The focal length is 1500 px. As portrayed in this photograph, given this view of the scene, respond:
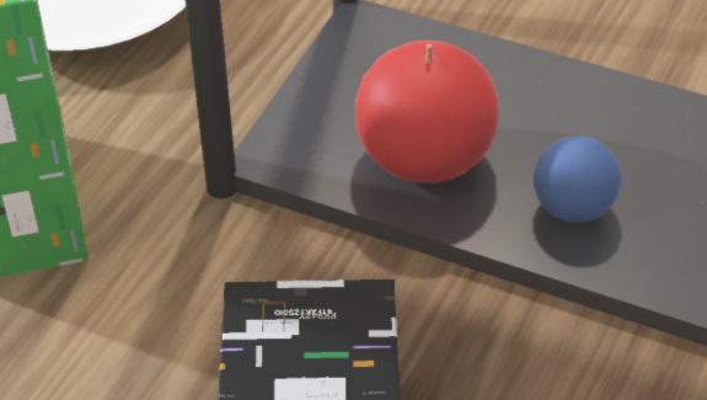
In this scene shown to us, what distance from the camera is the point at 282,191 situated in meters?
0.774

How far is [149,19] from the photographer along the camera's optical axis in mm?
874

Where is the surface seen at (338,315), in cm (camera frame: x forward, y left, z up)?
(65.1, 0.6, -5.0)

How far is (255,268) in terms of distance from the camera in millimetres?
754

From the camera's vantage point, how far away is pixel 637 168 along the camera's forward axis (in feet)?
2.568

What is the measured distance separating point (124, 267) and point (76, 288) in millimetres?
26

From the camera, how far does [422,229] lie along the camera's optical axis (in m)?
0.754

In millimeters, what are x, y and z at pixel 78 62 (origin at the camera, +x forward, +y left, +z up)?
(864, 158, 79)

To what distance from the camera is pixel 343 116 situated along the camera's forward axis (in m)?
0.812

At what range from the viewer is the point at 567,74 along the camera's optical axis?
2.735 ft

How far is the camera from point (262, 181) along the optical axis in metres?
0.778

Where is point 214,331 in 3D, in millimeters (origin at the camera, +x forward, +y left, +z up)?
(726, 67, -64)

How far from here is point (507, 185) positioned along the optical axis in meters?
0.775
